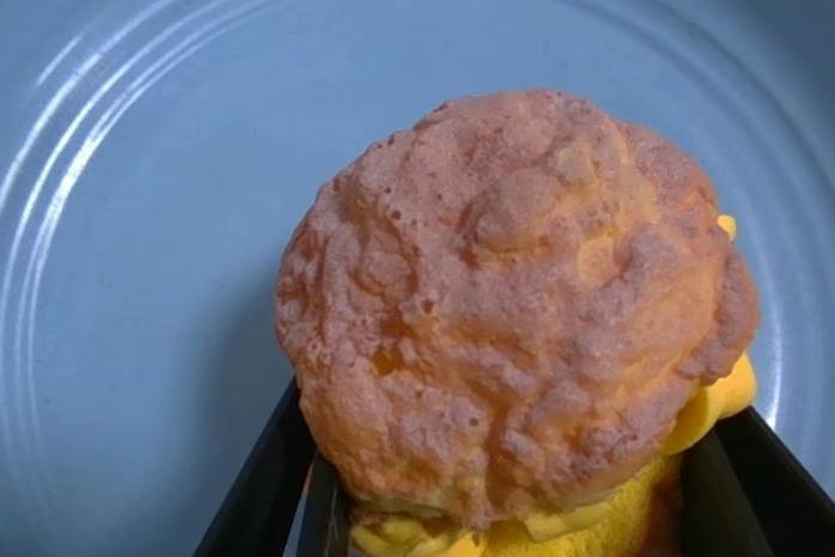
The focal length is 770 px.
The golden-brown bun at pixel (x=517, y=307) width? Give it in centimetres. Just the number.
5.9

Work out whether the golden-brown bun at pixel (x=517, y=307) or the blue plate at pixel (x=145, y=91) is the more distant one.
blue plate

